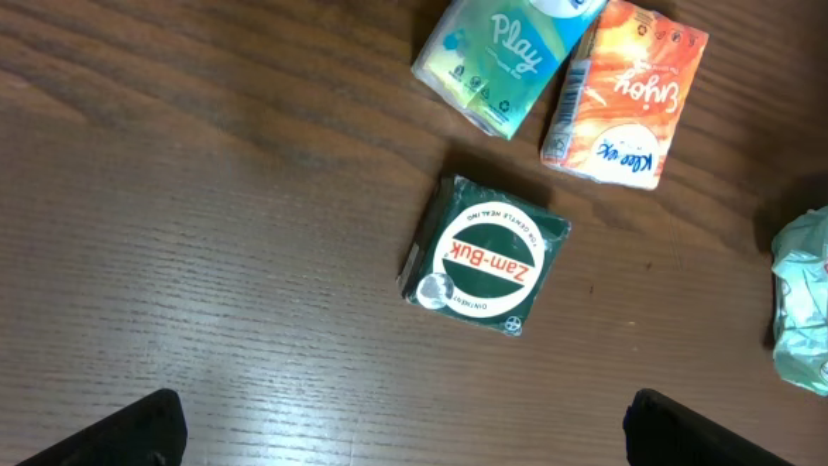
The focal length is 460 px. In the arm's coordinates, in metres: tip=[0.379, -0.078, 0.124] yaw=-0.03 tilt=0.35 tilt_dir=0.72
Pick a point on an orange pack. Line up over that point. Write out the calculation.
Orange pack: pixel (634, 64)
Spot straight below the gripper: (329, 266)
Error right in the image ≈ 0.132 m
Error up in the image ≈ 0.093 m
Image right, in the arm's axes = (cos(yaw), sin(yaw)) = (cos(-0.03), sin(-0.03)) = (1.000, -0.030)
Image up, in the arm's axes = (-sin(yaw), cos(yaw)) = (0.030, 1.000)
Move = error right × image right + error up × image up = 0.132 × (1.000, -0.030) + 0.093 × (0.030, 1.000) = (0.135, 0.089) m
Target = tip + move = (0.379, -0.078) + (0.135, 0.089) = (0.514, 0.011) m
Distance to move = √(0.135² + 0.089²) = 0.162 m
Lined up already (within 0.02 m)? 0.162 ≥ 0.02, so no
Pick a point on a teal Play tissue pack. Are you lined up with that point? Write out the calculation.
Teal Play tissue pack: pixel (502, 41)
Spot straight below the gripper: (329, 266)
Error right in the image ≈ 0.067 m
Error up in the image ≈ 0.097 m
Image right, in the arm's axes = (cos(yaw), sin(yaw)) = (cos(-0.03), sin(-0.03)) = (1.000, -0.030)
Image up, in the arm's axes = (-sin(yaw), cos(yaw)) = (0.030, 1.000)
Move = error right × image right + error up × image up = 0.067 × (1.000, -0.030) + 0.097 × (0.030, 1.000) = (0.070, 0.095) m
Target = tip + move = (0.379, -0.078) + (0.070, 0.095) = (0.449, 0.017) m
Distance to move = √(0.070² + 0.095²) = 0.118 m
Lined up (within 0.02 m)? 0.118 ≥ 0.02, so no
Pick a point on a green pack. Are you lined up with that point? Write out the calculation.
Green pack: pixel (490, 239)
Spot straight below the gripper: (329, 266)
Error right in the image ≈ 0.069 m
Error up in the image ≈ 0.016 m
Image right, in the arm's axes = (cos(yaw), sin(yaw)) = (cos(-0.03), sin(-0.03)) = (1.000, -0.030)
Image up, in the arm's axes = (-sin(yaw), cos(yaw)) = (0.030, 1.000)
Move = error right × image right + error up × image up = 0.069 × (1.000, -0.030) + 0.016 × (0.030, 1.000) = (0.069, 0.014) m
Target = tip + move = (0.379, -0.078) + (0.069, 0.014) = (0.448, -0.064) m
Distance to move = √(0.069² + 0.014²) = 0.070 m
Lined up (within 0.02 m)? 0.070 ≥ 0.02, so no
